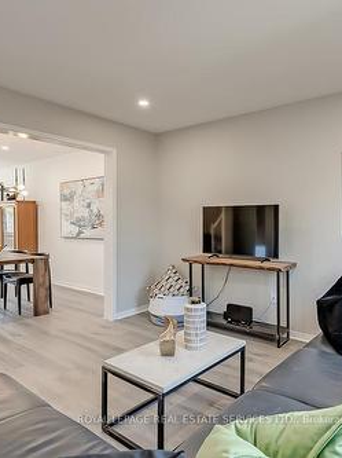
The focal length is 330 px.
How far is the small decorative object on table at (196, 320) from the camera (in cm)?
214.6
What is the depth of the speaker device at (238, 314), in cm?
377.0
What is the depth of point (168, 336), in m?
2.027
